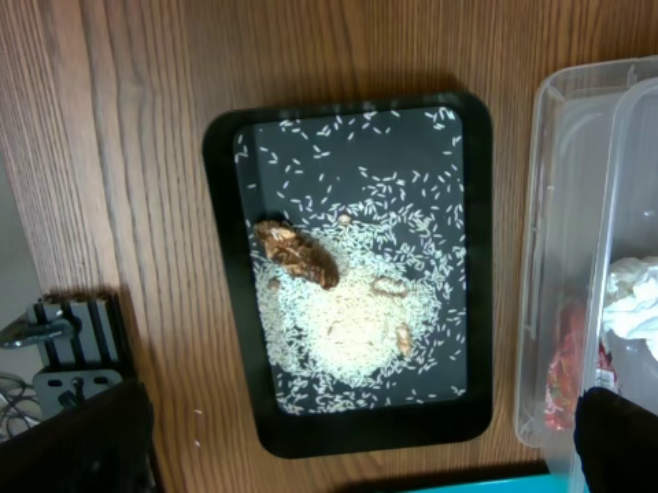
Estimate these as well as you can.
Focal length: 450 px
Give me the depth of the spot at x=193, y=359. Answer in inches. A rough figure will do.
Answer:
15 in
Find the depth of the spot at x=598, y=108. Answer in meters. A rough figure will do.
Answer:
0.28 m
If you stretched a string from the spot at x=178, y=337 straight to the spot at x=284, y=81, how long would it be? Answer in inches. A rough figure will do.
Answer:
9 in
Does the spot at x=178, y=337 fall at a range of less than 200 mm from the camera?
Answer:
nope
